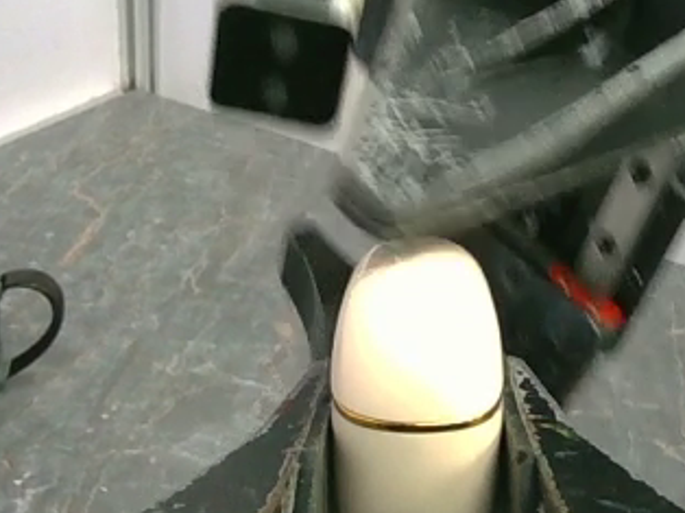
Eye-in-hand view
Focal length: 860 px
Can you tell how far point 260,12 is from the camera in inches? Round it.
approximately 10 inches
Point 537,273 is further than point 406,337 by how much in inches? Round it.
approximately 4 inches
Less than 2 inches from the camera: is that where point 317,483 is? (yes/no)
no
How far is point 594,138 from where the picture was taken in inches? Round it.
approximately 5 inches
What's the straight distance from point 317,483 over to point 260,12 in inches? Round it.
approximately 7 inches
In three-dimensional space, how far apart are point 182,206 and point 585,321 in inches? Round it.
approximately 22 inches
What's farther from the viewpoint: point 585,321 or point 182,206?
point 182,206
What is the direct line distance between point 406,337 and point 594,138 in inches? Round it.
approximately 2 inches
